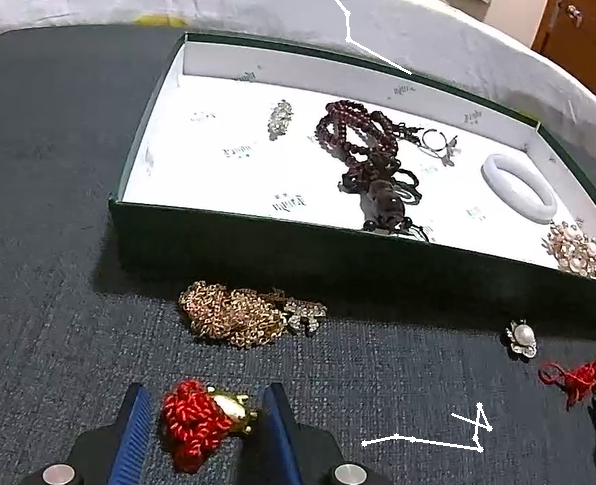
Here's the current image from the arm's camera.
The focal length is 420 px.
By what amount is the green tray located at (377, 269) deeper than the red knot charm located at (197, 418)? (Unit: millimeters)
48 millimeters.
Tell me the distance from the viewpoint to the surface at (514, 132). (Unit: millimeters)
347 millimeters.
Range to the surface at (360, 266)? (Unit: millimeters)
154 millimeters.
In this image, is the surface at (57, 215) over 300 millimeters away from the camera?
No.
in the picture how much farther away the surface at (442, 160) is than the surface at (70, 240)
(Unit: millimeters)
130 millimeters.
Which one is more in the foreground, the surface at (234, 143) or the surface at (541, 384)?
The surface at (541, 384).
